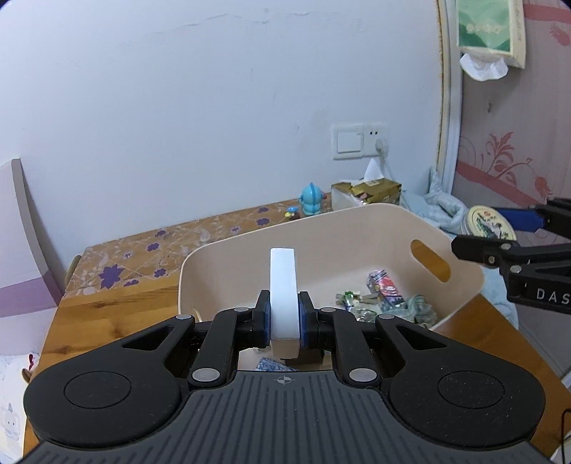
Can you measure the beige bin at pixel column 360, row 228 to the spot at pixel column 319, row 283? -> 10.1 centimeters
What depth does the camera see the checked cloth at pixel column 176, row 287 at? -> not visible
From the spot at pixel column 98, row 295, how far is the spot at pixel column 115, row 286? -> 4.1 centimeters
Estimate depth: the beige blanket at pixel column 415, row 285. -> no beige blanket in this image
